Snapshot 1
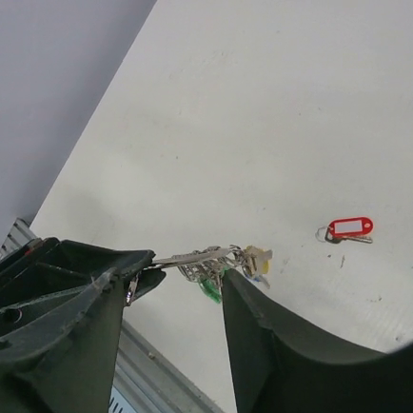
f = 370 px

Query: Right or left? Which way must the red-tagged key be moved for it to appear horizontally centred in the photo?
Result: Left.
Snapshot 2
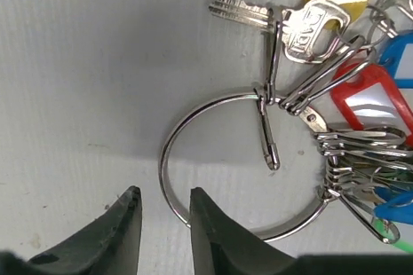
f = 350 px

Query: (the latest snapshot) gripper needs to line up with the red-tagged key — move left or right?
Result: Right.
